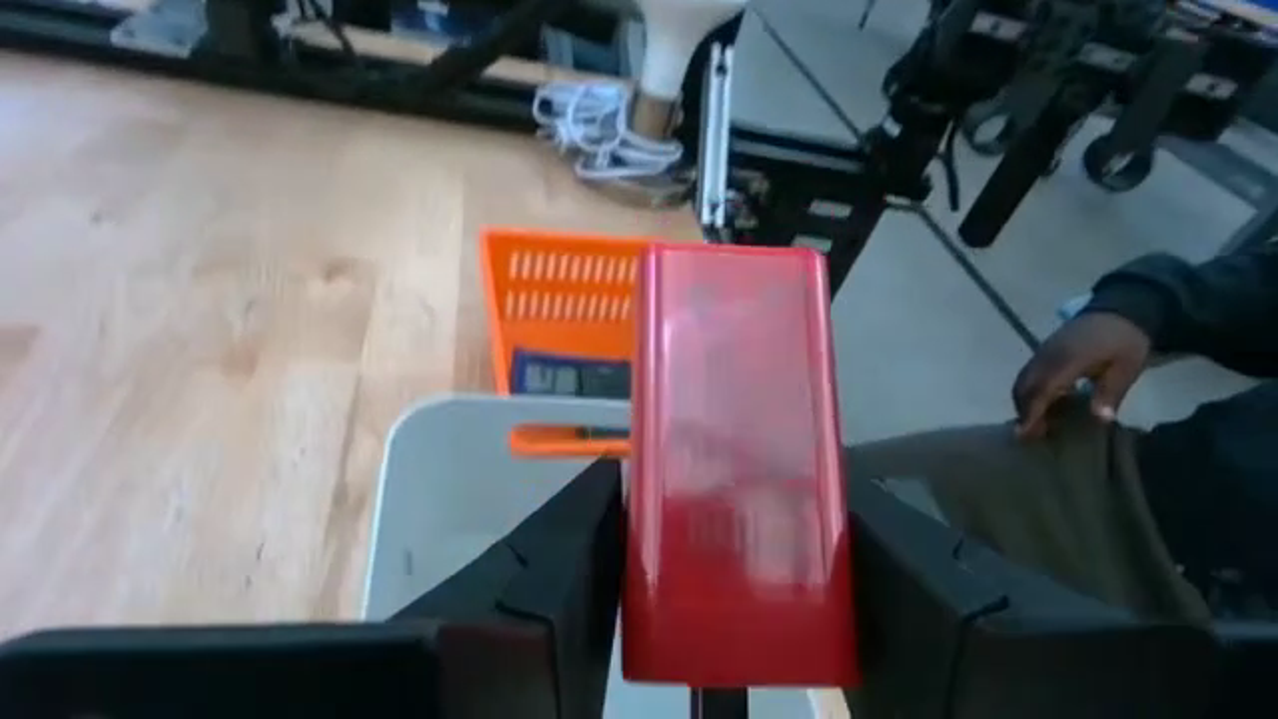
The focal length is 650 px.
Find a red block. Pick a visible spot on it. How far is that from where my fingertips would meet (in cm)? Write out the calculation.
Where the fingertips would meet: pixel (704, 480), depth ≈ 11.0 cm
Red block: pixel (739, 542), depth ≈ 8.0 cm
Ahead = object depth - fingertip depth = 8.0 - 11.0 = -3.0 cm
Right of the fingertips ≈ 0.2 cm
Down from the fingertips ≈ 0.3 cm
Straight-line distance = √(ahead² + right² + down²) = √((-3.0)² + 0.2² + 0.3²) = 3.0 cm
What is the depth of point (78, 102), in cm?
43.4
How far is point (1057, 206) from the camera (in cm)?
327.3
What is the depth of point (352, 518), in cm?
27.1
